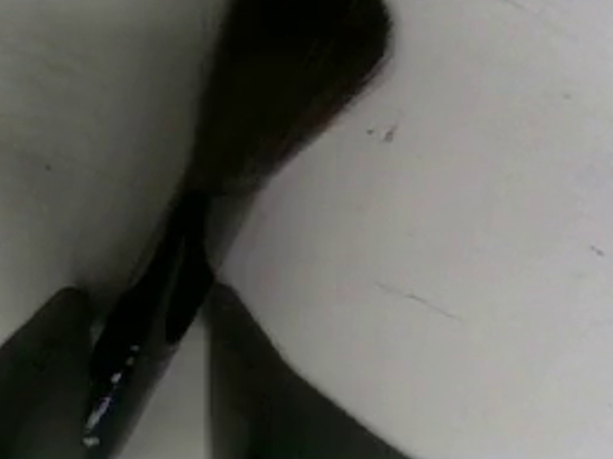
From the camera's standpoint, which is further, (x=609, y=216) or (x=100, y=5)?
(x=609, y=216)

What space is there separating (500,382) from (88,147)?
8.4 centimetres

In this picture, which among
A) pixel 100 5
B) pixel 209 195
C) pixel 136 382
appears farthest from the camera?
pixel 136 382

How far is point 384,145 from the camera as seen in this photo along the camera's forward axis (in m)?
0.132

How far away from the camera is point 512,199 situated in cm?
14.1

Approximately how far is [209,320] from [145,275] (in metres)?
0.013

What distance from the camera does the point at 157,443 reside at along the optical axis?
0.170m

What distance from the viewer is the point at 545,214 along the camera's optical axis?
14.3cm

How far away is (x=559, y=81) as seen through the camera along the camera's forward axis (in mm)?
128

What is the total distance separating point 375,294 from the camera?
0.150 meters

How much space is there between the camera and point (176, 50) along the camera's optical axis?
118mm

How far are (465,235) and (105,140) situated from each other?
56 millimetres

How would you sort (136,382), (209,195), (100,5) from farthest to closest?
(136,382), (209,195), (100,5)

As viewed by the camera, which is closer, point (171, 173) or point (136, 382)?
point (171, 173)

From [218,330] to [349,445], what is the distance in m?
0.042

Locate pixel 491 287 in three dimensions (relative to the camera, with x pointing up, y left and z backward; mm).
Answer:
(-9, -29, -152)

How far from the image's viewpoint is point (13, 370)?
0.337ft

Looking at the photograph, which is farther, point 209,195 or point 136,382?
point 136,382

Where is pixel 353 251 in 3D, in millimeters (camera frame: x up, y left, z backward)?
(-3, -7, -144)

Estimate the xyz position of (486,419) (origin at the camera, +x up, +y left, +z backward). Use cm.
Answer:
(-3.4, -3.2, -17.4)

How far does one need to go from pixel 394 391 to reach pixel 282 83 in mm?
67

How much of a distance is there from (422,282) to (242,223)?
0.102ft

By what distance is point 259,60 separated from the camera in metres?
0.119
